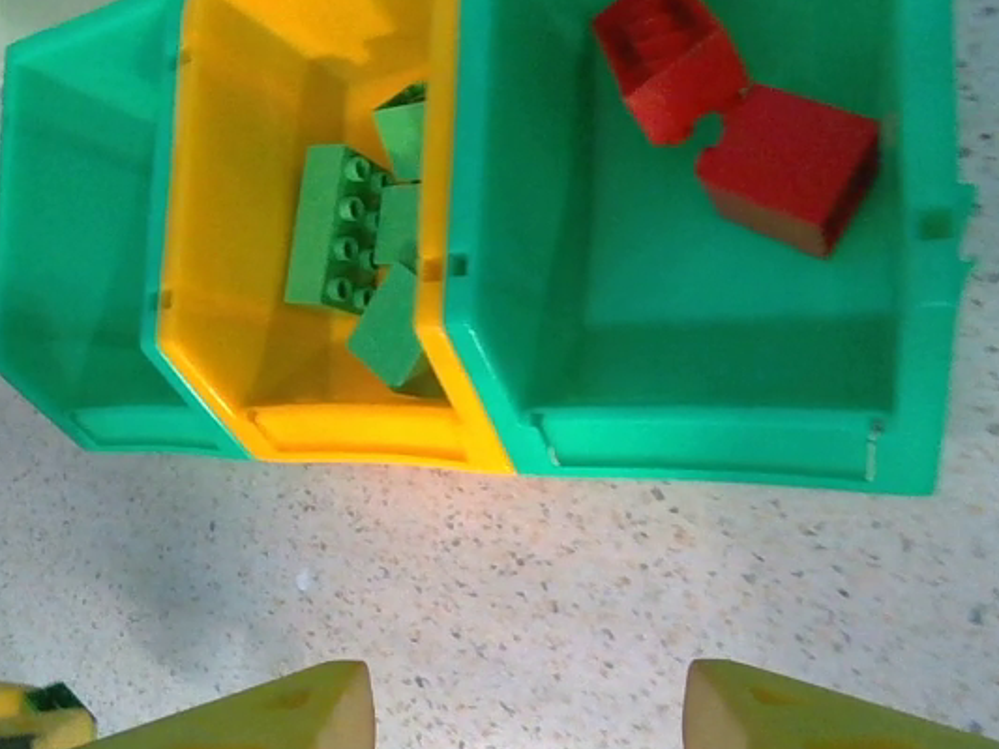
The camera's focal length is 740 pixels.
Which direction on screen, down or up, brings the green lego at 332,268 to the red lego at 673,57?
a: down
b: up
b
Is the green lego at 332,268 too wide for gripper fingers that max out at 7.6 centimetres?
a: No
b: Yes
a
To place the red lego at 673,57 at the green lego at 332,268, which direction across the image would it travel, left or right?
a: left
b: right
a
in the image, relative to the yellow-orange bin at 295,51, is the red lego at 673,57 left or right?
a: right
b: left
a
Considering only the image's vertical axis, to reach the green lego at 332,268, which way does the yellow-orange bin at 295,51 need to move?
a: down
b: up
a
